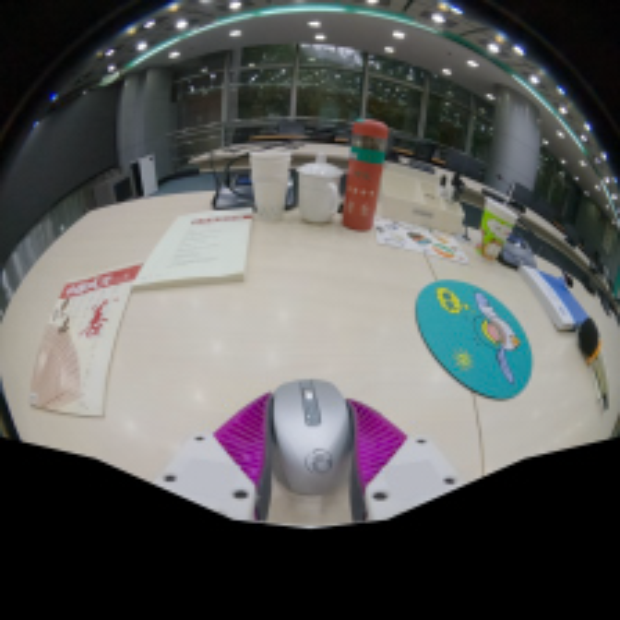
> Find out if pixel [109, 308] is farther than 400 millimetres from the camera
no
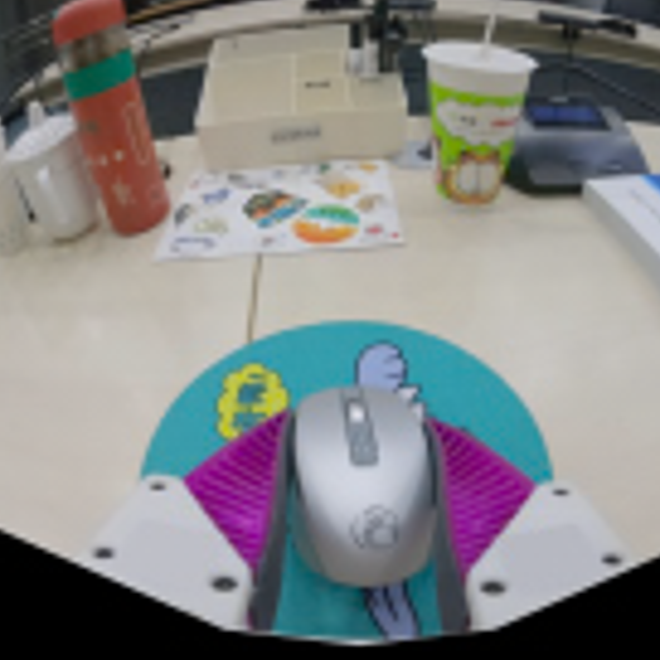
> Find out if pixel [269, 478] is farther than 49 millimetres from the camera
yes
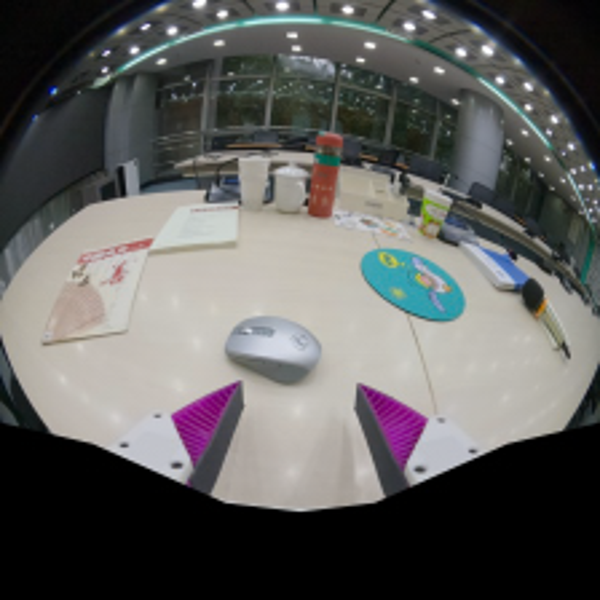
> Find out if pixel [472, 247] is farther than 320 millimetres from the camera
yes
